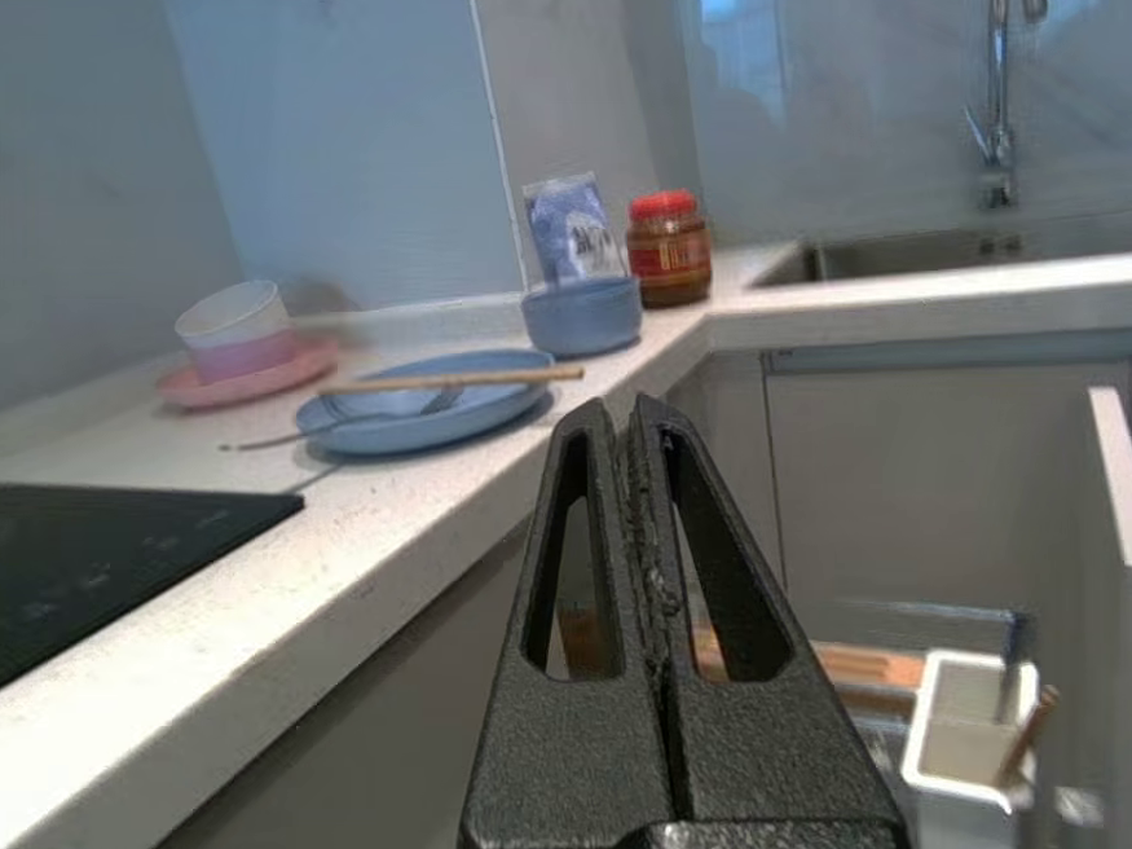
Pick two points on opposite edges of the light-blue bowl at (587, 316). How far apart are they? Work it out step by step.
Real size ≈ 10.5 cm
Edges: (527, 326), (641, 309)
Size in the image = √((641 - 527)² + (326 - 309)²) = 115 px
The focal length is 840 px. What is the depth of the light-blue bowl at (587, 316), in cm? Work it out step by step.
Depth = focal length × real size / size in the image = 840 × 10.5 / 115 = 76.7 cm
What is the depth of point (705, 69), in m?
1.267
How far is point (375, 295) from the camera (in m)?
0.995
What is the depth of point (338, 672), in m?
0.394
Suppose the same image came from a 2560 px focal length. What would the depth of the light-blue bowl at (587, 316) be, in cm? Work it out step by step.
Depth = focal length × real size / size in the image = 2560 × 10.5 / 115 = 233.7 cm
